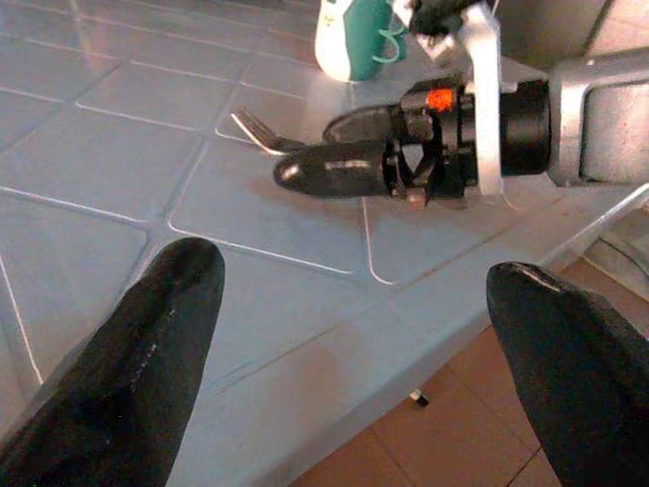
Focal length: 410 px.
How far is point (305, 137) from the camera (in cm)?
29.7
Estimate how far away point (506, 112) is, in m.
0.19
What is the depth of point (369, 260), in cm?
20.4
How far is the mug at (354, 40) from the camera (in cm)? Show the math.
Physical size ≈ 8.6 cm
Opposite edges: (315, 40), (402, 40)
Size in pixels = 402 - 315 = 87 px
Distance = focal length × physical size / size in pixels = 410 × 8.6 / 87 = 40.5 cm
